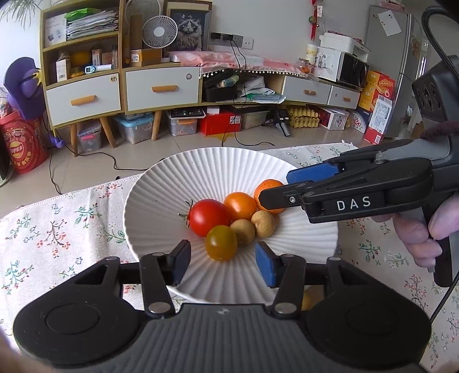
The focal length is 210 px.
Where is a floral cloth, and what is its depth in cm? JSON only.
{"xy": [57, 229], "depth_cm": 19.3}
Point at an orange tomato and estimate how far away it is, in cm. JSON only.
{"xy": [239, 205], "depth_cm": 20.8}
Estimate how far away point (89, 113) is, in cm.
76.8
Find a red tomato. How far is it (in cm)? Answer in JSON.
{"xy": [209, 217], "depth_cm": 18.8}
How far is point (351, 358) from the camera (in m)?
0.034
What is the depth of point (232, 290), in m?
0.139
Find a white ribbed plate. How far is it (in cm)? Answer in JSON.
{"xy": [161, 201], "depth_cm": 21.0}
